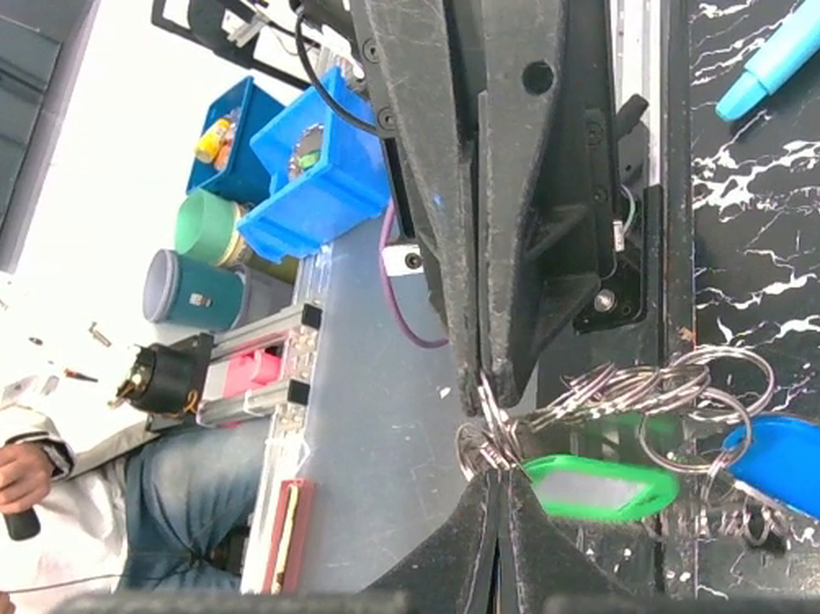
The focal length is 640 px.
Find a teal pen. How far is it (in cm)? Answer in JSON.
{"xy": [806, 31], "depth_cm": 47.3}
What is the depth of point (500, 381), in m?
0.143
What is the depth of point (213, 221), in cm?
216.6
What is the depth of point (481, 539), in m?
0.098
